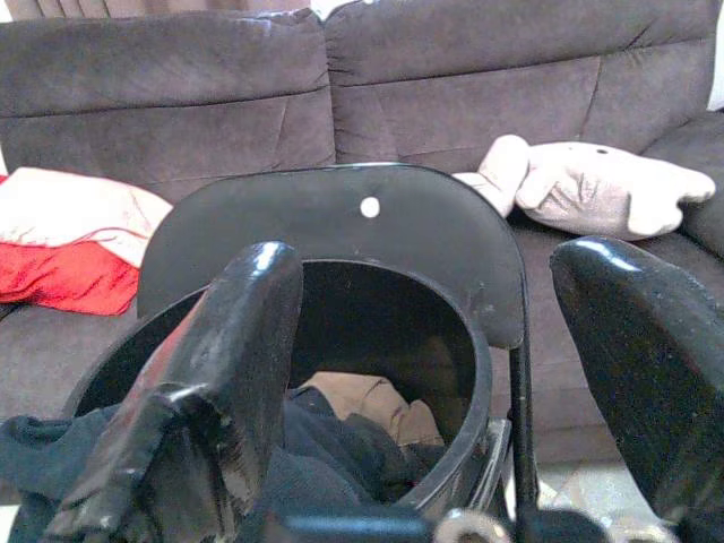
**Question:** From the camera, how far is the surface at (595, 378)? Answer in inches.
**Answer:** 3.4 in

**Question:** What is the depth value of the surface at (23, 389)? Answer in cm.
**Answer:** 81.8 cm

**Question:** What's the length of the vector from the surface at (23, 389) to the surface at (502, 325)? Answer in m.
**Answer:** 0.838 m

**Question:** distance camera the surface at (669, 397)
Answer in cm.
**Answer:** 6.5 cm

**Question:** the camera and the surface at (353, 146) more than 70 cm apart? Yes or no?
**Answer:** Yes

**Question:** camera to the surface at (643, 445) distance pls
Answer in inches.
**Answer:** 2.8 in

